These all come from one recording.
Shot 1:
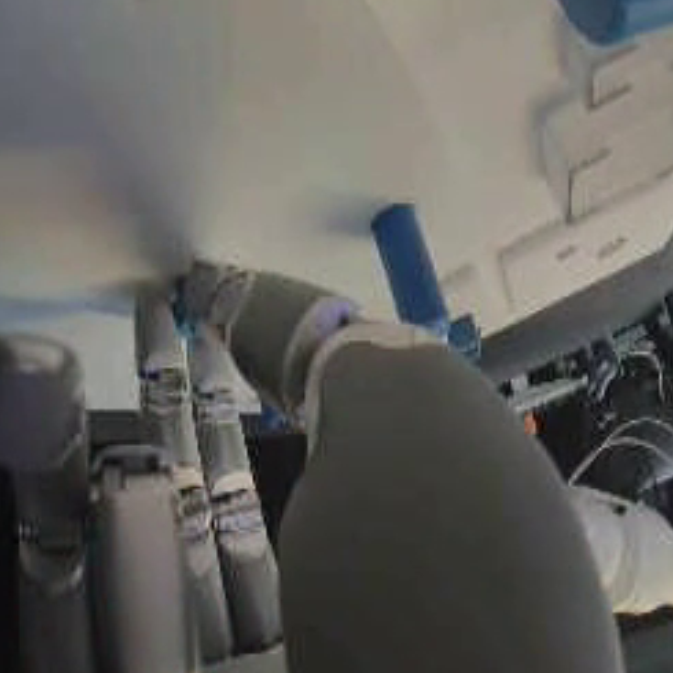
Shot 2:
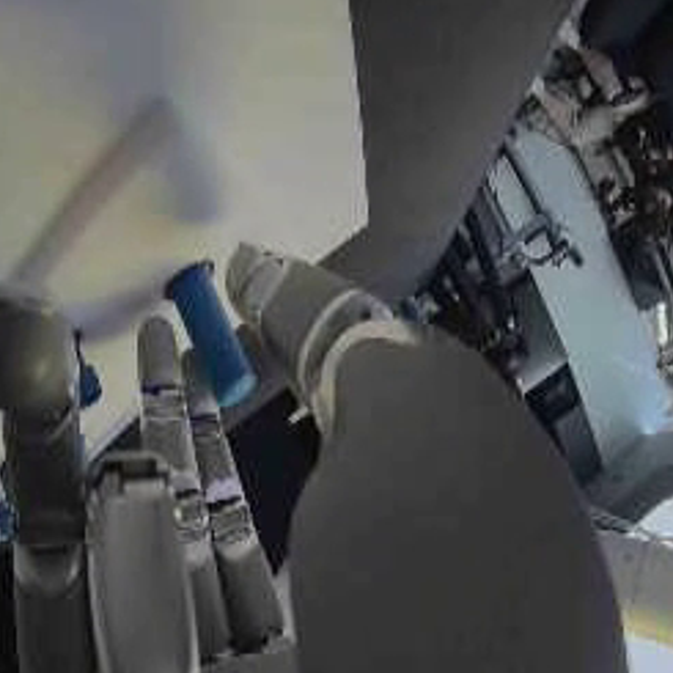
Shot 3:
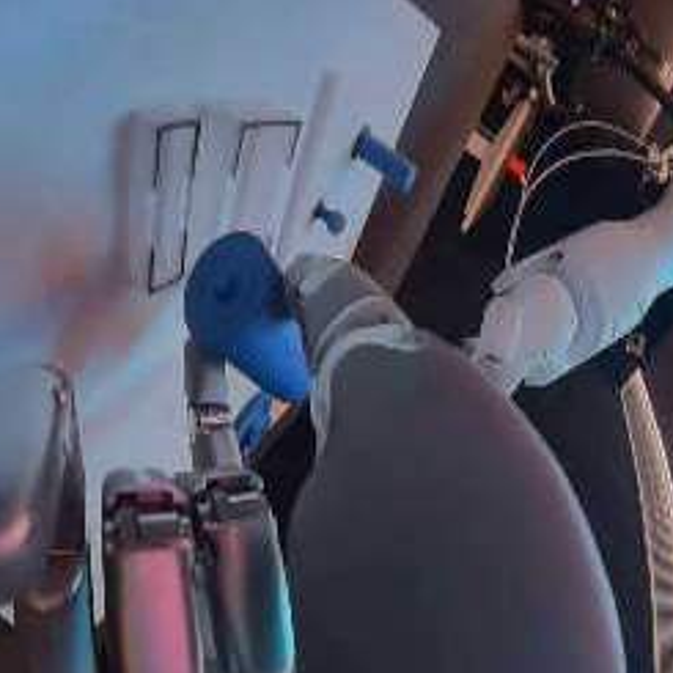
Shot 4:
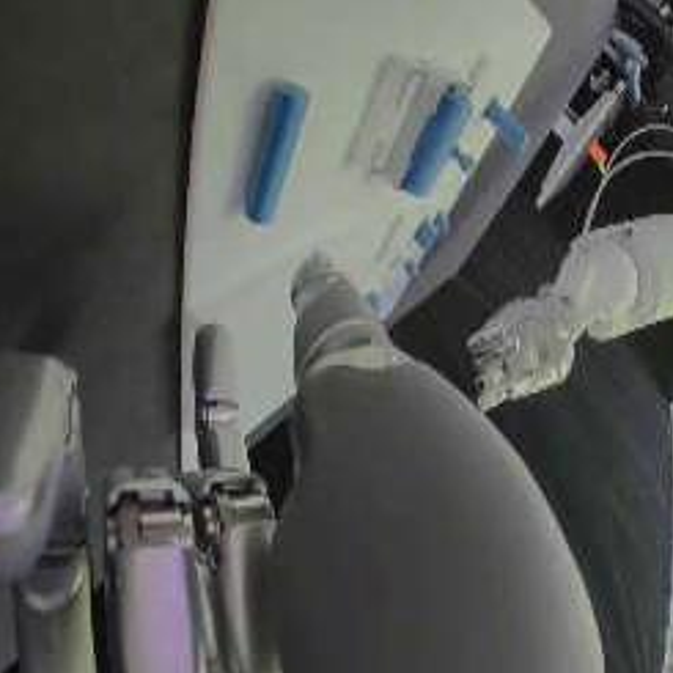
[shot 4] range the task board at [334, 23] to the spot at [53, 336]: 0.156 m
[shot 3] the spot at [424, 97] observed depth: 0.344 m
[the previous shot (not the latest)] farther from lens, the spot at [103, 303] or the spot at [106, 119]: the spot at [103, 303]
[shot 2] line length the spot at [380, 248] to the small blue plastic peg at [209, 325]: 0.211 m
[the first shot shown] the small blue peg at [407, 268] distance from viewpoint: 0.118 m
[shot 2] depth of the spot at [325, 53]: 0.102 m
